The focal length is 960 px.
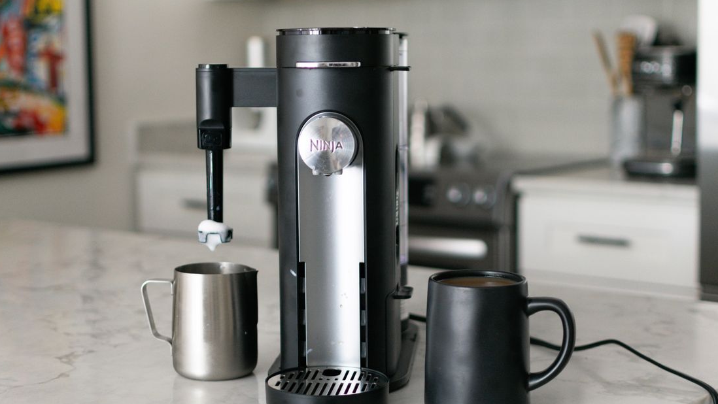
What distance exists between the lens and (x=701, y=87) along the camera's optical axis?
97.8 inches

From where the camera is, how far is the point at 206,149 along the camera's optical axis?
38.6 inches

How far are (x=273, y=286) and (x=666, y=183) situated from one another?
151 cm

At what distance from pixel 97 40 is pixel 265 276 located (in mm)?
2124

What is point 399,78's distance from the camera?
3.30 ft

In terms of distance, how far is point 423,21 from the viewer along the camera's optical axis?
363 cm

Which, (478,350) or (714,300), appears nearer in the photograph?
(478,350)

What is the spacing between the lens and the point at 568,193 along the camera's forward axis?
273 cm

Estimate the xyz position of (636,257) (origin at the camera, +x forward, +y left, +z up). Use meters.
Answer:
(2.65, -0.76, -0.15)

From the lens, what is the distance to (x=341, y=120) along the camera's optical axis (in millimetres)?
928

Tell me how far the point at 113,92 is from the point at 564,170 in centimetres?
164

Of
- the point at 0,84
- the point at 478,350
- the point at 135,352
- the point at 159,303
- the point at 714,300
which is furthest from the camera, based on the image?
the point at 0,84

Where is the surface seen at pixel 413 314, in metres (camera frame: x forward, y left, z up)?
(1.25, -0.07, -0.15)

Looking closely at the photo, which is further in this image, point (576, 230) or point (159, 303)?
point (576, 230)

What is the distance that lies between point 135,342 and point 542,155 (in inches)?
94.0

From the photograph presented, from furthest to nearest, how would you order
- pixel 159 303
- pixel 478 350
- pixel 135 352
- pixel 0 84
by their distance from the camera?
1. pixel 0 84
2. pixel 159 303
3. pixel 135 352
4. pixel 478 350

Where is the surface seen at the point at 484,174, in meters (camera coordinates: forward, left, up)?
(2.82, -0.37, 0.08)

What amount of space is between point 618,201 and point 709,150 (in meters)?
0.28

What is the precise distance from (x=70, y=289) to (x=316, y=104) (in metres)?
0.70

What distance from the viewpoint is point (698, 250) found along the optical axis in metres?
2.54

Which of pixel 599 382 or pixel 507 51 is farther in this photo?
pixel 507 51

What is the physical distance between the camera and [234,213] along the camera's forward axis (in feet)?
10.9

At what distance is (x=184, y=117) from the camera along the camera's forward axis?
3.81 meters
